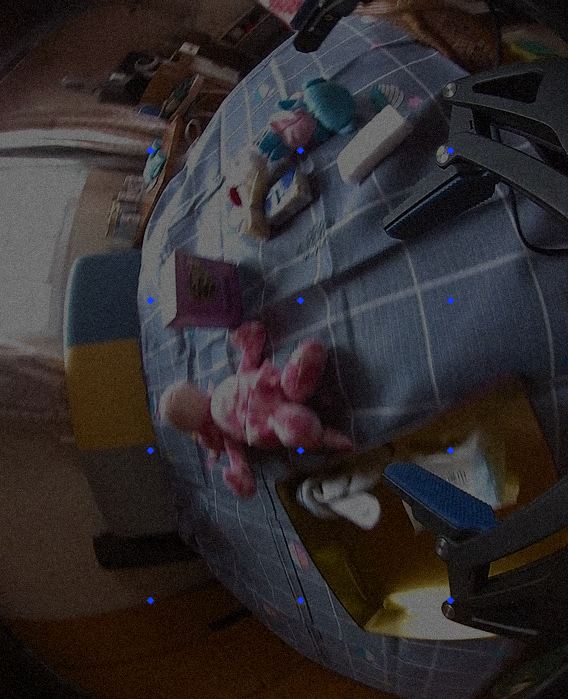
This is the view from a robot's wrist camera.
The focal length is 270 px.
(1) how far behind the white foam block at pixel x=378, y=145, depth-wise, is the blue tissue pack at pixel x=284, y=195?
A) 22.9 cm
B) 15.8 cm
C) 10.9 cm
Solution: C)
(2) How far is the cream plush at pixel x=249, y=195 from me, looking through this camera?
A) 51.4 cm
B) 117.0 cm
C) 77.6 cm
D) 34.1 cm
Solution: D)
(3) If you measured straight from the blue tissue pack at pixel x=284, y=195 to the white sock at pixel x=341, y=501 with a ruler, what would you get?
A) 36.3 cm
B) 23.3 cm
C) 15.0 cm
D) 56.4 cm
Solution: A)
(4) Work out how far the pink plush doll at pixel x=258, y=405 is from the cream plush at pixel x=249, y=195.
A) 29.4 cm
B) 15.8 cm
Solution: A)
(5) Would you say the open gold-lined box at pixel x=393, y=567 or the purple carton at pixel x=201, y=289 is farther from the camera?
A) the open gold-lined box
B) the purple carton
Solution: B)
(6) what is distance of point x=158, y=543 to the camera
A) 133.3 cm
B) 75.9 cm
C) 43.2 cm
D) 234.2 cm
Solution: B)
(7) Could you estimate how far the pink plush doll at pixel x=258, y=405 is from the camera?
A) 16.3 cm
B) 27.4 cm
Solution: B)
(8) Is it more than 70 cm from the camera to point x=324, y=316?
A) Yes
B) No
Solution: B)
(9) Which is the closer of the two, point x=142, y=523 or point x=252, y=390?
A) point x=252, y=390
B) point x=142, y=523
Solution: A)
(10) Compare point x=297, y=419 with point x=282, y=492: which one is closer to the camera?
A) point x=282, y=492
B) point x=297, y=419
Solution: B)
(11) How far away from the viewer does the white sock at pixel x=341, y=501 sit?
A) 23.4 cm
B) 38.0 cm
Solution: A)
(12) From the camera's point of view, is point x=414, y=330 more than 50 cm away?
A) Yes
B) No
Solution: B)
